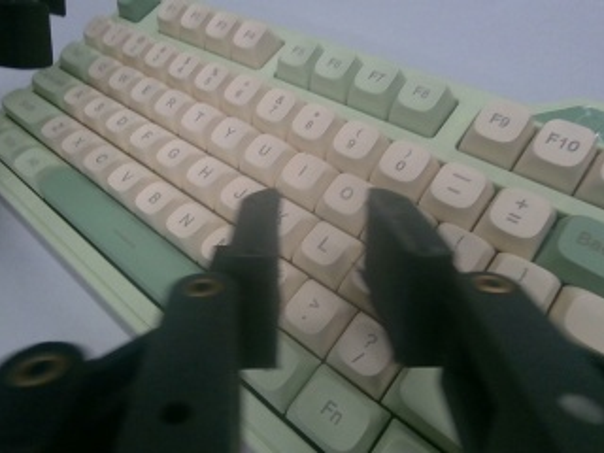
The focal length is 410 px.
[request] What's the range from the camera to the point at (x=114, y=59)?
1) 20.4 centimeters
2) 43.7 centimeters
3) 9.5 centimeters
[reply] 1) 20.4 centimeters
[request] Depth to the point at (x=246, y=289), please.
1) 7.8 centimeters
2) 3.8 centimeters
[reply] 1) 7.8 centimeters
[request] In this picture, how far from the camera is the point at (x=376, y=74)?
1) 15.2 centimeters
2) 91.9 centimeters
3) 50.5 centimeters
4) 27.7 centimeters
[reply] 1) 15.2 centimeters
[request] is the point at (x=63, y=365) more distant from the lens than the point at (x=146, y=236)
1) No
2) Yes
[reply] 1) No
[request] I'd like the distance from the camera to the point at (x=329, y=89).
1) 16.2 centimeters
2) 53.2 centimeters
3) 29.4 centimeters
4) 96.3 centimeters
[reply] 1) 16.2 centimeters
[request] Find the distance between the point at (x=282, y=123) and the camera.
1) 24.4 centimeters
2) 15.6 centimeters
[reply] 2) 15.6 centimeters
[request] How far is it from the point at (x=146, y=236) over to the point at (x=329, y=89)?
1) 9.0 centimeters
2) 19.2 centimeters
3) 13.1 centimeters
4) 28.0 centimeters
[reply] 1) 9.0 centimeters
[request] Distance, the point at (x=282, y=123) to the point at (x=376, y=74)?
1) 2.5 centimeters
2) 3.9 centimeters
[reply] 2) 3.9 centimeters
